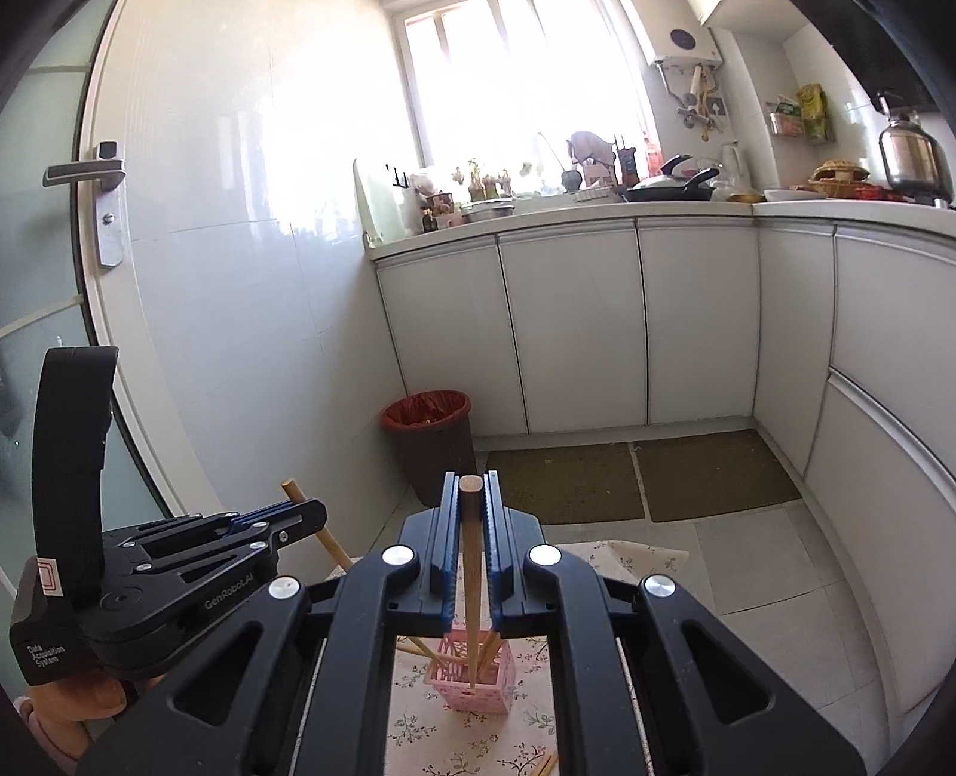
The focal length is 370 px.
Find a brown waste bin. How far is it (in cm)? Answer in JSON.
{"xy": [429, 429], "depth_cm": 96.4}
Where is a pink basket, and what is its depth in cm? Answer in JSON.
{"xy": [493, 693], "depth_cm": 27.4}
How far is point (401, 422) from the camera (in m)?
1.134
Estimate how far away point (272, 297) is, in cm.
69.2
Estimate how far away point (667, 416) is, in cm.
109.6
